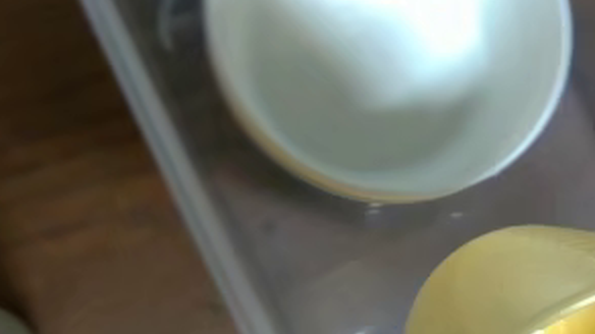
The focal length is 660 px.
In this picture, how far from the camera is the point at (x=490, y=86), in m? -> Looks like 0.242 metres.
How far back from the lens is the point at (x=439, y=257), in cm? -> The camera is 26.7 centimetres from the point at (x=439, y=257).
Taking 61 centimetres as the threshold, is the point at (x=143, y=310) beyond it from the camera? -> no
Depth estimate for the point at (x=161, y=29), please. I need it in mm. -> 274 millimetres from the camera.
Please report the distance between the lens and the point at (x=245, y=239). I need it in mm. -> Roughly 262 millimetres.
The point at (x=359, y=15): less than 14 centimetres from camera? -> no
